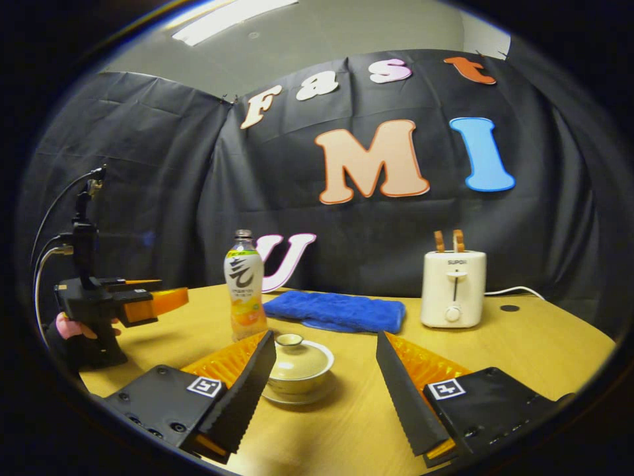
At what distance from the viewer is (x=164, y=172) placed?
0.888 metres

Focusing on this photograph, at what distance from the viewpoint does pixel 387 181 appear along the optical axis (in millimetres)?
662

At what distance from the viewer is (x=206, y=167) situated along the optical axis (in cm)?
111.2

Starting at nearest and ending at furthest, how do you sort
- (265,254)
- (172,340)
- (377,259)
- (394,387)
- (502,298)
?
(394,387) < (172,340) < (502,298) < (377,259) < (265,254)

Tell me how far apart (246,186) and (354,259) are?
645 mm

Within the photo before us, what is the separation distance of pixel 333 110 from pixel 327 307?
0.878 metres

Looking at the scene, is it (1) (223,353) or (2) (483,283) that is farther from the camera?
(2) (483,283)

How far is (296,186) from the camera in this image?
2.782 feet

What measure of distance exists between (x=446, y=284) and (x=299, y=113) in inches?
40.09

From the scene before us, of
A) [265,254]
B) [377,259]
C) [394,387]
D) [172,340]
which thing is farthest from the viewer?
[265,254]

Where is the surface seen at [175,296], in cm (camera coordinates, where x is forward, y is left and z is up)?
(24.8, 20.6, -9.2)

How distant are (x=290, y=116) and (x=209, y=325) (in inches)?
41.19

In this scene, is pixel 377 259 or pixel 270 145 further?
pixel 270 145

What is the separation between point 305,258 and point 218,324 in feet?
1.572

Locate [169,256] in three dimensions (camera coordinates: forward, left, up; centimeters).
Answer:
(91.8, 77.2, -10.0)

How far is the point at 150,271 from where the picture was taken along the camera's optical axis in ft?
2.662

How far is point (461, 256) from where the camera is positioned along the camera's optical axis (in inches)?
12.64

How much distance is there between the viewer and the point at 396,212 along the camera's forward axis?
0.652 m

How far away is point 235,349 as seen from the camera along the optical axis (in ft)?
0.351

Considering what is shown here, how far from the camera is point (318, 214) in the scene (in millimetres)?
800

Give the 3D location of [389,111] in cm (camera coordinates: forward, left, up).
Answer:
(65.5, -26.9, 55.9)

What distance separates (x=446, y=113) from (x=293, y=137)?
0.659 m

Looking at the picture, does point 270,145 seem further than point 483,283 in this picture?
Yes
